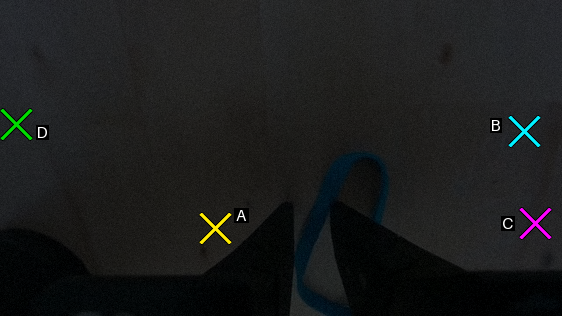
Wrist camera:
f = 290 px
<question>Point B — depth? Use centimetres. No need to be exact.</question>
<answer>9 cm</answer>
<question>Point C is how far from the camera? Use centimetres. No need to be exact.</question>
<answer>10 cm</answer>
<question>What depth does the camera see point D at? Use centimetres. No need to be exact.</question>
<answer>11 cm</answer>
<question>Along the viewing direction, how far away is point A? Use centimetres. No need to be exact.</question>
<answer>12 cm</answer>
